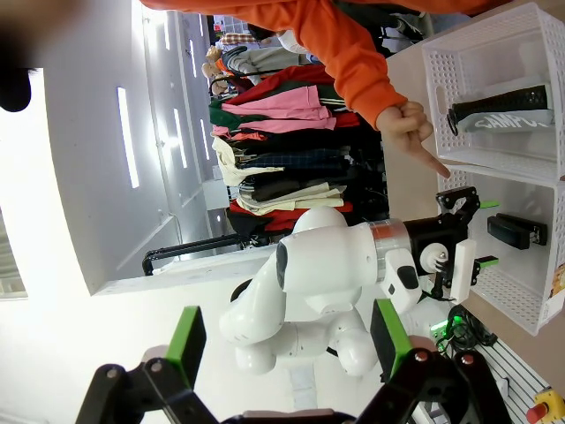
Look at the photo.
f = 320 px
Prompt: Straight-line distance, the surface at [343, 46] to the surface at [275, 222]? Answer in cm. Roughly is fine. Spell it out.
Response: one hundred sixty-eight centimetres

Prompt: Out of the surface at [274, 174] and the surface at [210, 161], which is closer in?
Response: the surface at [274, 174]

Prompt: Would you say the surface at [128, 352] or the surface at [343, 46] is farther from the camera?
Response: the surface at [128, 352]

